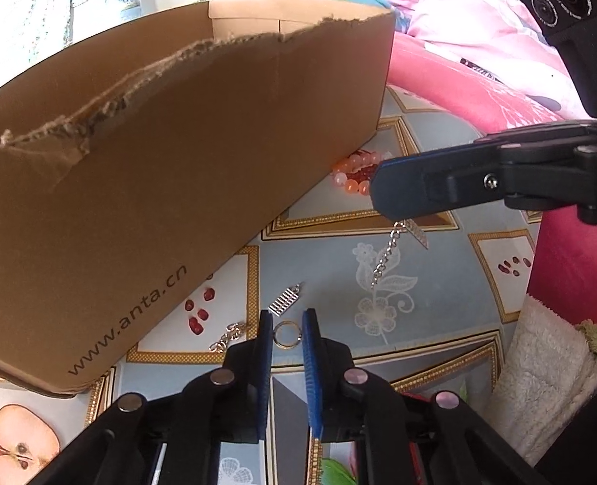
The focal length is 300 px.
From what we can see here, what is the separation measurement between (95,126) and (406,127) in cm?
25.5

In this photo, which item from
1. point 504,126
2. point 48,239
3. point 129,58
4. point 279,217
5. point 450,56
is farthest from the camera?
point 450,56

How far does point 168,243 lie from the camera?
0.112 meters

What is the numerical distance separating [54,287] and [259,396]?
0.245ft

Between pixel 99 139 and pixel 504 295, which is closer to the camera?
pixel 99 139

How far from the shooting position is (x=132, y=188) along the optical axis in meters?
0.083

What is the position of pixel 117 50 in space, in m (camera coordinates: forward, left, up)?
(0.199, 0.169, 0.185)

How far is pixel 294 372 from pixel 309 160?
0.118m

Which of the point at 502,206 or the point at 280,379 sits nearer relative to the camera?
the point at 280,379

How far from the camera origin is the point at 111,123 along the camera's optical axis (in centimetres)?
6.4

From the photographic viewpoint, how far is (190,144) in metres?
0.094

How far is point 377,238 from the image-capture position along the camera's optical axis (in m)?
0.175

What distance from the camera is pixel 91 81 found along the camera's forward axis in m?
0.196

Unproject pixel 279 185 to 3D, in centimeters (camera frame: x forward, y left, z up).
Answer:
(16.1, 1.0, 3.2)

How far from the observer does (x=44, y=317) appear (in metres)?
0.072

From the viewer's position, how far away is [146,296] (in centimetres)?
11.6

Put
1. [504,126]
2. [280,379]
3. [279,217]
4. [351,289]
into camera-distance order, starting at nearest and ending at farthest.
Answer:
[280,379] → [351,289] → [279,217] → [504,126]

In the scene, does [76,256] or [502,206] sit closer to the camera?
[76,256]

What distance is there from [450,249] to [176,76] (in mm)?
174

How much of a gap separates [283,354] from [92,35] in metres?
0.303

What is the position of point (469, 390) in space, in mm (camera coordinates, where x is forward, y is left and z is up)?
(118, -87, -73)

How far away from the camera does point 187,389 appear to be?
69 millimetres

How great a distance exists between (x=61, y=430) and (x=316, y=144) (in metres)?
0.214
